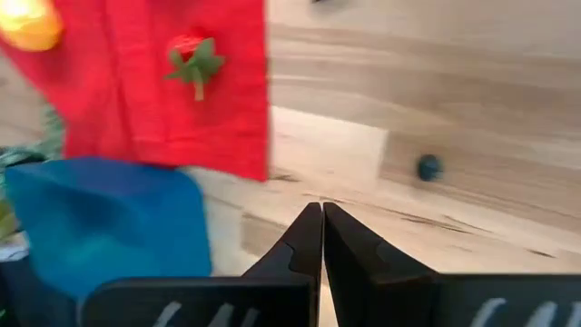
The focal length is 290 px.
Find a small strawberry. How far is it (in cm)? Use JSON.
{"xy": [193, 59], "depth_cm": 19.6}
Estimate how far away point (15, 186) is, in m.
0.276
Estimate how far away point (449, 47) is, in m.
0.155
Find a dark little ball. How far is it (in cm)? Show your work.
Location: (428, 167)
Opposite edges: (429, 153), (429, 181)
Apparent size = 181 − 153 = 28 px
Real size ≈ 1.6 cm
Distance from the camera = focal length × real size / apparent size = 290 × 1.6 / 28 = 16.6 cm
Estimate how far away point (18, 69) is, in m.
0.334
